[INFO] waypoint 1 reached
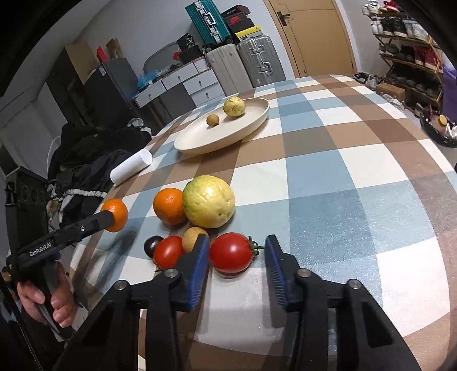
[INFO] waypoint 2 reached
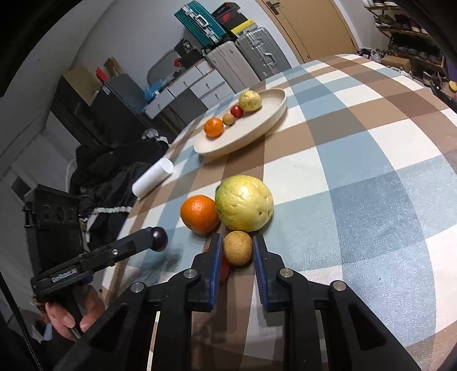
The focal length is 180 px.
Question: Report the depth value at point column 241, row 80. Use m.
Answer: 1.531 m

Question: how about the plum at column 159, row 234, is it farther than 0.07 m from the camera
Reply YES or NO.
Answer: YES

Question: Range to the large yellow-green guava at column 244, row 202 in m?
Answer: 0.132 m

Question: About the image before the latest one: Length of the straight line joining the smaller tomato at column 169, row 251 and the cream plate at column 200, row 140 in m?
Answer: 0.262 m

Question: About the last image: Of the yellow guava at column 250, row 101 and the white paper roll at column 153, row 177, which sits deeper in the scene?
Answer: the white paper roll

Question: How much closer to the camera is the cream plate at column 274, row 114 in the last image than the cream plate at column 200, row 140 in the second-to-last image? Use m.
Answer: 0.115 m

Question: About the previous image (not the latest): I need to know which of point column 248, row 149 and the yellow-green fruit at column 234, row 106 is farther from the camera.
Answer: the yellow-green fruit at column 234, row 106

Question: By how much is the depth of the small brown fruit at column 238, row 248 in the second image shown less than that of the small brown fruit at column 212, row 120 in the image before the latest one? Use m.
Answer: 0.235 m

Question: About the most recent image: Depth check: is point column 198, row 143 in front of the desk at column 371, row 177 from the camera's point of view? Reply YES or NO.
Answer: NO

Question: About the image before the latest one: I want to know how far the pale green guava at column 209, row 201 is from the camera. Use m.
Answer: 0.146 m

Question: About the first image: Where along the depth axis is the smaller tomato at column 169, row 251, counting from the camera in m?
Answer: 0.145 m

